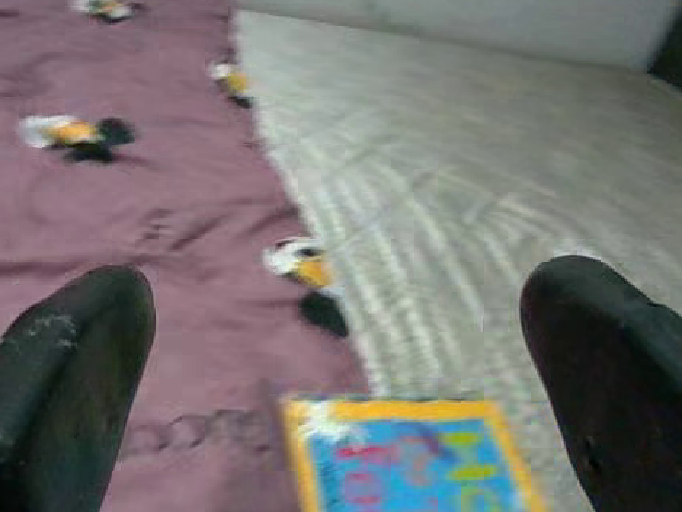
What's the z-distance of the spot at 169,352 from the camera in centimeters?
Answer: 39.5 cm.
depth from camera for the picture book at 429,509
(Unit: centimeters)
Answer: 39.6 cm.
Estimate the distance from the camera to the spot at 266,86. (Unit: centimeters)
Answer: 98.8 cm.
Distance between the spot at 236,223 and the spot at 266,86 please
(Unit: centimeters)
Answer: 46.5 cm.
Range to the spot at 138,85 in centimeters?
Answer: 81.4 cm.
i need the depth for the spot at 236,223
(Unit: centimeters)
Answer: 59.7 cm.
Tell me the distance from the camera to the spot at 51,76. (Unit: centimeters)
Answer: 77.3 cm.
